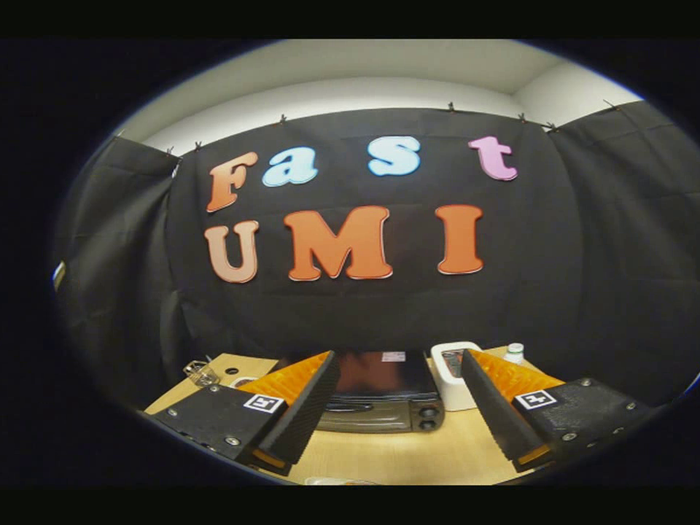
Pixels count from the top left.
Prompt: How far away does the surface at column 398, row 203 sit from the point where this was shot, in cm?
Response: approx. 59.8 cm

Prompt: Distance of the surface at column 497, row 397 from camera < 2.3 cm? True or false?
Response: false

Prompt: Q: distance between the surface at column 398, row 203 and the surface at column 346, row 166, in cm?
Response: approx. 23.7 cm

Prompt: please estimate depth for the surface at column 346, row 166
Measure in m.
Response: approx. 0.617 m

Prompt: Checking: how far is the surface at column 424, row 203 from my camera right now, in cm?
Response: approx. 57.8 cm

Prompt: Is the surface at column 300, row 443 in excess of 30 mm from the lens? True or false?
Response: true

